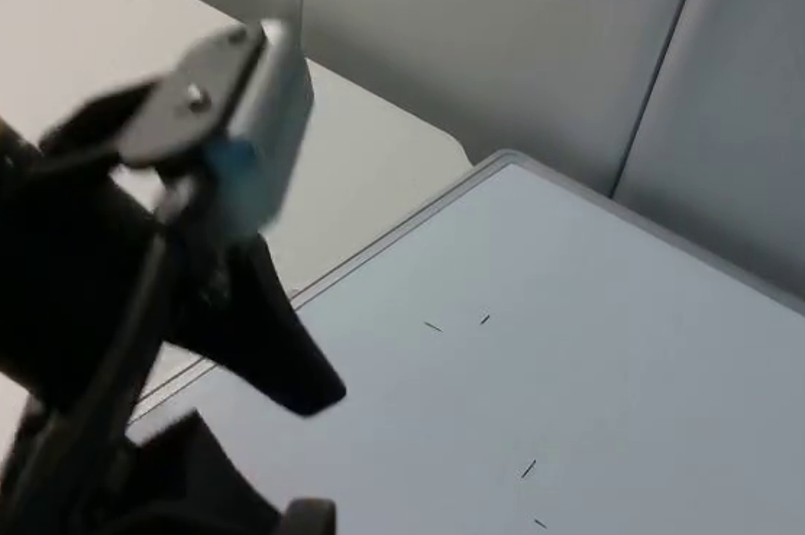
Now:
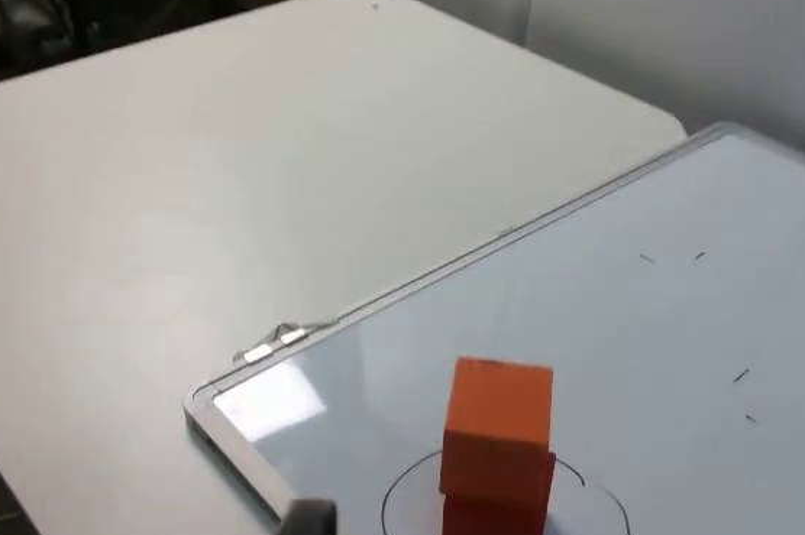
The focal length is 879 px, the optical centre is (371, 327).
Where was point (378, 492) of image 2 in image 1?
out of view
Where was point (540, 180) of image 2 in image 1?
[320, 226]
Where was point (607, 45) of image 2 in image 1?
[386, 55]
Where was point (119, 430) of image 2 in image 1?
out of view
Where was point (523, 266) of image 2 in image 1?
hidden
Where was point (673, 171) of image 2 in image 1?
[457, 212]
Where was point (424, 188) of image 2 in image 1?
hidden
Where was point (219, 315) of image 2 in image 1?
out of view
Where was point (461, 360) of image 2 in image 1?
out of view
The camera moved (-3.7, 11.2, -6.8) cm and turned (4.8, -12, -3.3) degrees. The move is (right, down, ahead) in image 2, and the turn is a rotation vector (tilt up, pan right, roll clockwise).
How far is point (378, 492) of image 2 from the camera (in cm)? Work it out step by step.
Same point in image 1: out of view, so can't triangulate
Depth by eye ≈ 51.2 cm
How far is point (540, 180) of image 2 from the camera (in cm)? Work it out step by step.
Same point in image 1: (320, 226)
Lens distortion: small
Without the rotation = (320, 226) rotated by (-4.8, 12, 3.3) degrees = (509, 302)
Disparity in y = 302 - 180 = 122 px
Pixels from centre = 302 - 327 = -25 px
Depth = (focal length · move down - pixels from centre · move ahead) / disparity = (879 · 11.2 - (-25) · (-6.8)) / 122 = (9844.8 - 170) / 122 = 9674.8 / 122 = 79.3 cm
